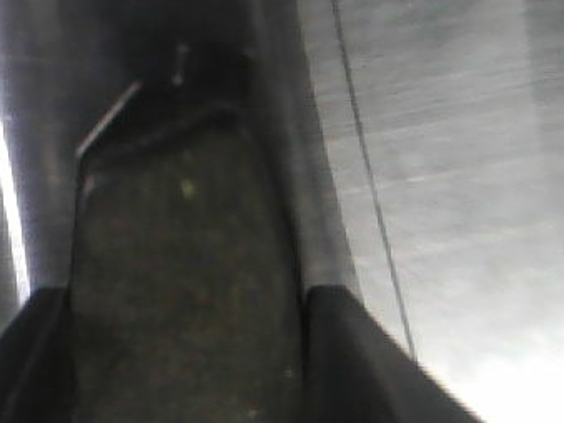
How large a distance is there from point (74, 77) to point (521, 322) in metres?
0.096

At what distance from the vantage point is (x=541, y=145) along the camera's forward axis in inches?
5.84

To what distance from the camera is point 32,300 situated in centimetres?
10.7

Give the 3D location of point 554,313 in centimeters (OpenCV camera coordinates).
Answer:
(5.1, 1.9, 16.4)

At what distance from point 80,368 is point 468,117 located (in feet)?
0.263

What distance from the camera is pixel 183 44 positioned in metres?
0.136

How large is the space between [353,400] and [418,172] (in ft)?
0.216

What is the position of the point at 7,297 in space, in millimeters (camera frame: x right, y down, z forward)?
(-51, 16, 150)

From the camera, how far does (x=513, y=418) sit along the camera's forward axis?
0.171 meters

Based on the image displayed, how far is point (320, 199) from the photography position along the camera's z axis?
0.155 metres

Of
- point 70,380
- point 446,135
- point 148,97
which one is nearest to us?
point 70,380

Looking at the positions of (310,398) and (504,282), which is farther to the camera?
(504,282)

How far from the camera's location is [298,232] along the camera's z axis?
15.4 centimetres

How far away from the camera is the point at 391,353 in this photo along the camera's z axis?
101 millimetres

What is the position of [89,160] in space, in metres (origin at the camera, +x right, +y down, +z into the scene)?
(-0.028, -0.007, 0.116)

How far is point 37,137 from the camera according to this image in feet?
0.450

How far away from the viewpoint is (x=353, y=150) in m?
0.152

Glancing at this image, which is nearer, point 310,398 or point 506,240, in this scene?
point 310,398

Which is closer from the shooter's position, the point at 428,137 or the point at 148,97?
the point at 148,97

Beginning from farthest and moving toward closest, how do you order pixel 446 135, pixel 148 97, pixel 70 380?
pixel 446 135
pixel 148 97
pixel 70 380

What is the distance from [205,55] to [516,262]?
0.229ft

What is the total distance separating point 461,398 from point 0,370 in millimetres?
106

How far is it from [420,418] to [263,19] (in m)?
0.069
